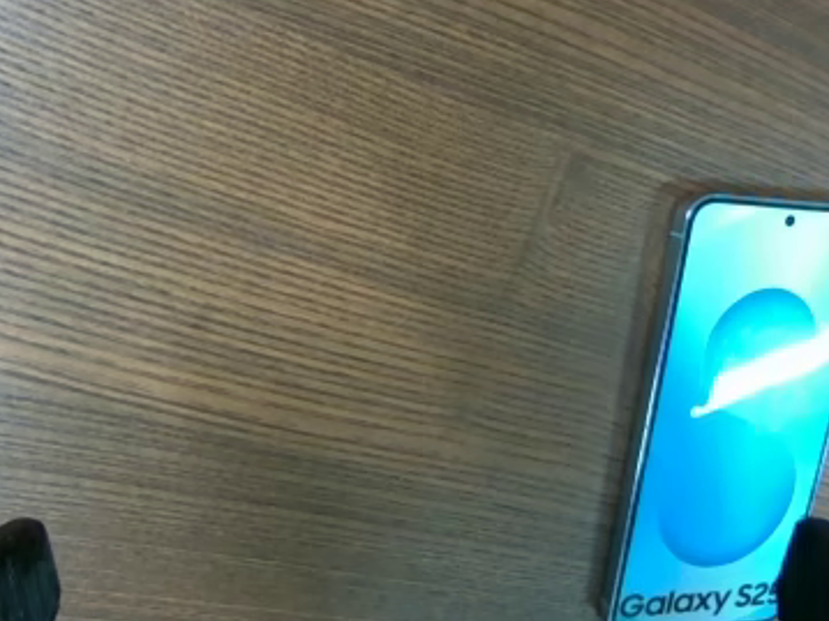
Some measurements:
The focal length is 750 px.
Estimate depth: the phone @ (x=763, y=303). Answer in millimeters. 225 mm.
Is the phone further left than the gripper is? No.
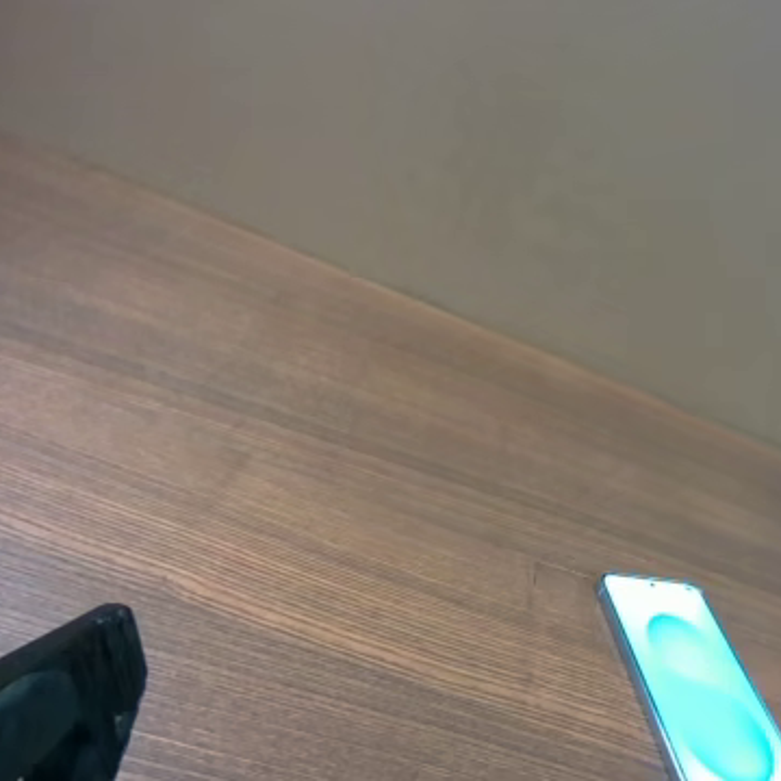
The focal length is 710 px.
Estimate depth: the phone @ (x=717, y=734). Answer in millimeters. 331 mm.
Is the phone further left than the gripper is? No.
